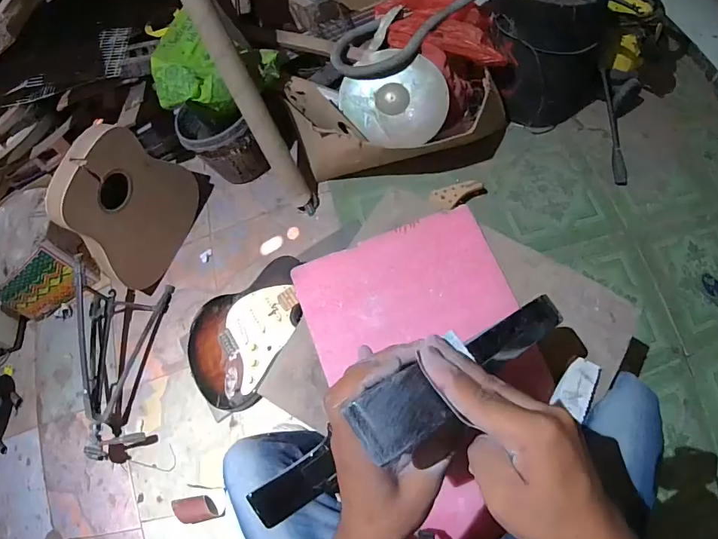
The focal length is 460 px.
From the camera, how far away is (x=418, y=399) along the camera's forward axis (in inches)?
9.93

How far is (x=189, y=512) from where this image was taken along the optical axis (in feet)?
3.31

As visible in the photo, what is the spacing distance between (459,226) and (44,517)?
1494 millimetres

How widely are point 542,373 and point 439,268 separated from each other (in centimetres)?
24.2

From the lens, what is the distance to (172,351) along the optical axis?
1.24 m

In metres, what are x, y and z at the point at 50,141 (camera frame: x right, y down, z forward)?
(-0.985, -0.448, 1.204)

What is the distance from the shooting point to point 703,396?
0.93 meters

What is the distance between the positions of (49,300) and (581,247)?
1.69m

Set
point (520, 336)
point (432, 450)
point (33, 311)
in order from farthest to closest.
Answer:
point (33, 311), point (520, 336), point (432, 450)

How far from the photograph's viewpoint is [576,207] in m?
1.22

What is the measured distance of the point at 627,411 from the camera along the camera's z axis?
54.0cm

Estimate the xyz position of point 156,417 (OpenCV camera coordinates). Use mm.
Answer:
(-585, 399, 1177)

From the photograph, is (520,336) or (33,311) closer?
(520,336)

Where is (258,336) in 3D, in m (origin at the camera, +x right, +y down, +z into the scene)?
(-0.259, 0.167, 1.162)

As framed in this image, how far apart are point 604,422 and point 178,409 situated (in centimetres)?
106.5

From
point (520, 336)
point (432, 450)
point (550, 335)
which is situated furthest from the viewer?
point (550, 335)

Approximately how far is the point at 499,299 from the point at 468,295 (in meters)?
0.05

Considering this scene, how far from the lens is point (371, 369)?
26.3cm

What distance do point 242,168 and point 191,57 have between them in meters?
0.38

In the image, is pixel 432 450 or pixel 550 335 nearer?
pixel 432 450

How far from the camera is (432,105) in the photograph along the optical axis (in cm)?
117.0

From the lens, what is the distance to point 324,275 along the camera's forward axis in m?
0.79
